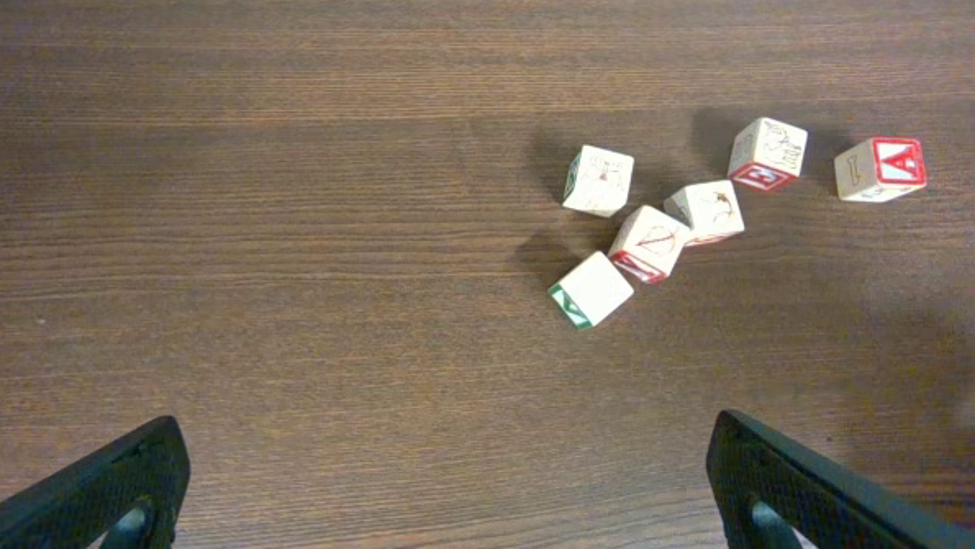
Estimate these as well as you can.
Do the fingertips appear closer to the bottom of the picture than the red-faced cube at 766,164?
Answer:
Yes
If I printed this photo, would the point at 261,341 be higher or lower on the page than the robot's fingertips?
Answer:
Higher
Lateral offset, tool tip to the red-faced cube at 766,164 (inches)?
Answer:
7.3 in right
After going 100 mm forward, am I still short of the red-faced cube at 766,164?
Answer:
Yes
